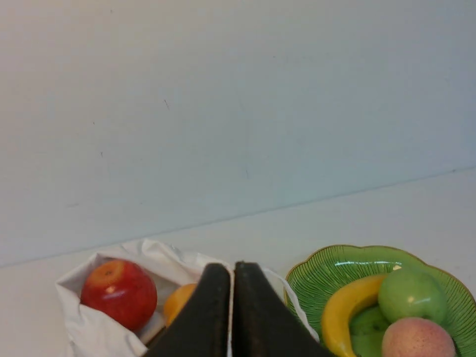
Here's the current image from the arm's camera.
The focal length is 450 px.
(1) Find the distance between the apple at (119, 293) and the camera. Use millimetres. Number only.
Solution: 462
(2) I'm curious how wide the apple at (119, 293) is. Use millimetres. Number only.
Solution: 80
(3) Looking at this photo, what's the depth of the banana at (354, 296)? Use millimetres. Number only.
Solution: 575
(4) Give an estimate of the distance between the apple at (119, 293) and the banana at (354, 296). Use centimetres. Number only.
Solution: 29.9
